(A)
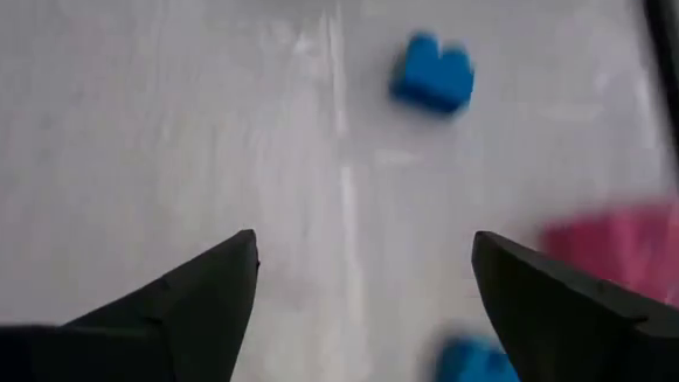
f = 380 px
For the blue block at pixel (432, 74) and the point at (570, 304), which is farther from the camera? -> the blue block at pixel (432, 74)
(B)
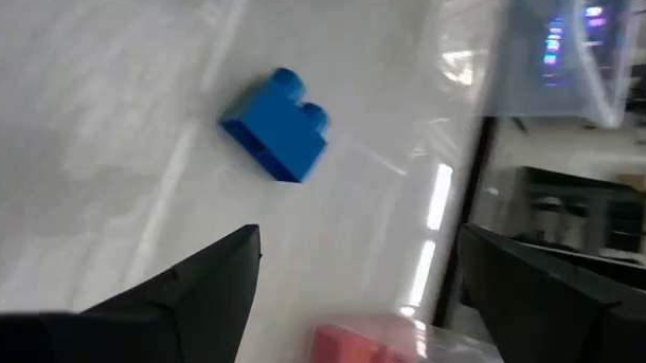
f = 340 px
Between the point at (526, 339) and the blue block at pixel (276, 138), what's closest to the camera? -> the point at (526, 339)
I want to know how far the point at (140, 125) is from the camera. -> around 20.2 cm
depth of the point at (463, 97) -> around 43.9 cm
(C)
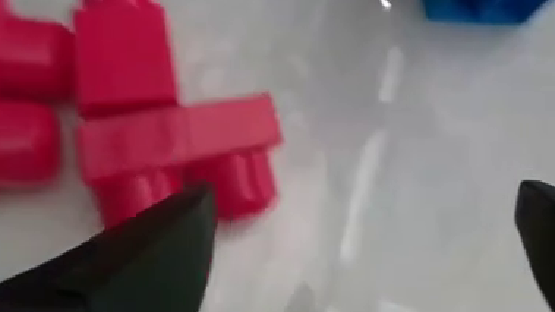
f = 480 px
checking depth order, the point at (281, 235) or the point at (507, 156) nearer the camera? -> the point at (281, 235)
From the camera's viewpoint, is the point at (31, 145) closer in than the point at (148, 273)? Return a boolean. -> false
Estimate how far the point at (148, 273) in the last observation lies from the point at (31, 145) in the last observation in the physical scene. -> around 9.4 cm
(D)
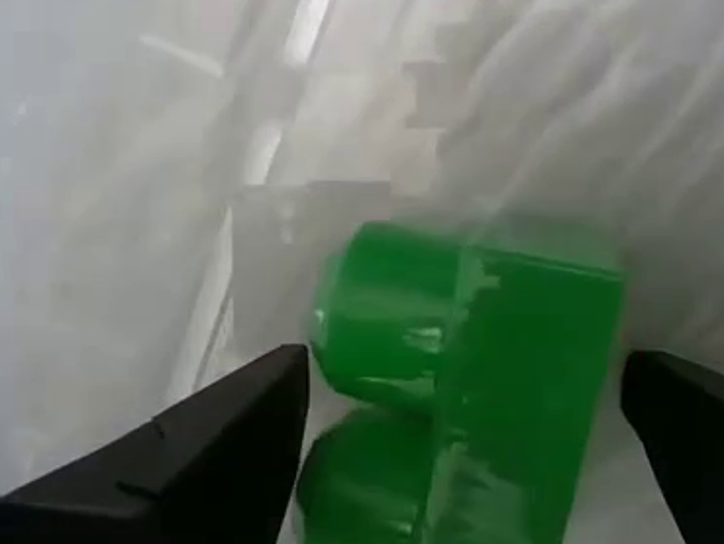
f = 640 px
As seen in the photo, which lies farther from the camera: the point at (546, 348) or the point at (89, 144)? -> the point at (89, 144)
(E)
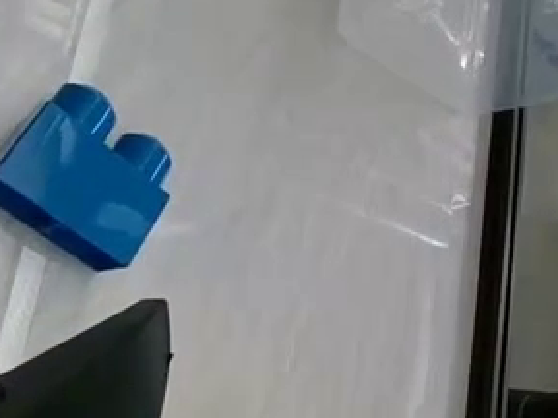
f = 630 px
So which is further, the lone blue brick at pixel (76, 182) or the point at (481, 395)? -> the point at (481, 395)
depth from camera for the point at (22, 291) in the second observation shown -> around 17.2 cm
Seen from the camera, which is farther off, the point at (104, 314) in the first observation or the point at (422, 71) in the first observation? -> the point at (422, 71) in the first observation
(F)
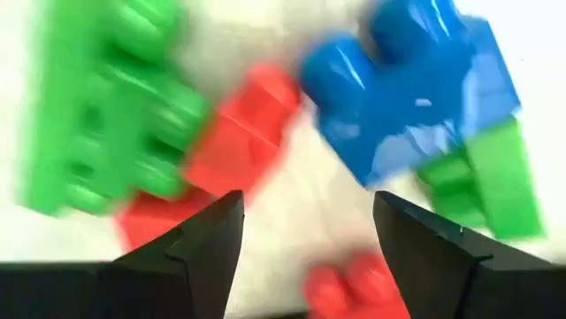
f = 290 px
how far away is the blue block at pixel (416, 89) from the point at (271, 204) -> around 10.4 cm
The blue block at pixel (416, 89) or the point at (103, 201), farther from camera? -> the point at (103, 201)
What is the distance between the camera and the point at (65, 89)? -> around 11.2 cm
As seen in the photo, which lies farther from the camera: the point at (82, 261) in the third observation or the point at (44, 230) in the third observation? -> the point at (44, 230) in the third observation
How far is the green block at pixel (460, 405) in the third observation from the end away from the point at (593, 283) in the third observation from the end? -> around 2.3 cm
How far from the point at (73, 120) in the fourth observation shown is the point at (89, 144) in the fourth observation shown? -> around 0.5 cm
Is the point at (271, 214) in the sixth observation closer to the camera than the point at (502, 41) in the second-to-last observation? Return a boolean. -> true
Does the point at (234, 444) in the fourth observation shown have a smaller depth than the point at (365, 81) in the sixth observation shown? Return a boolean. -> true
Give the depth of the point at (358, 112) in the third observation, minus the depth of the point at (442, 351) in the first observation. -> -10.2 cm
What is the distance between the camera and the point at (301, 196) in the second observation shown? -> around 28.2 cm
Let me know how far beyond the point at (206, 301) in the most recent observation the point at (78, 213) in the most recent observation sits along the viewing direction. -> around 12.1 cm
